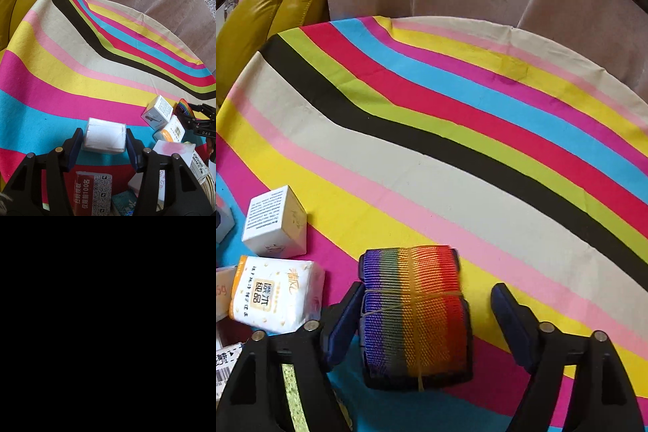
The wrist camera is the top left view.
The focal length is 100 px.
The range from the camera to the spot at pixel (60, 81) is 5.8in.
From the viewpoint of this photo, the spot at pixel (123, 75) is 8.9in away.
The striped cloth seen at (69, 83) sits 6.2in from the camera.
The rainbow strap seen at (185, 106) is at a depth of 8.1in.
